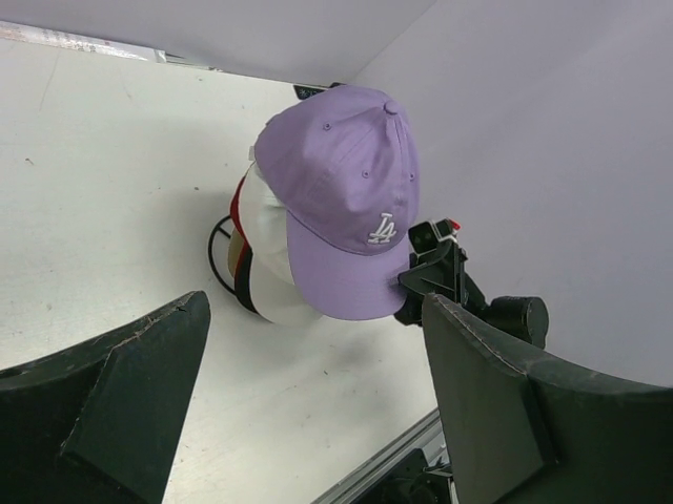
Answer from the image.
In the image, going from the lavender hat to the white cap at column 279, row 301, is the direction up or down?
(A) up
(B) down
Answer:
(B) down
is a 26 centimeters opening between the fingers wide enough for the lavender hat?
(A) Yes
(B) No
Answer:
(A) Yes
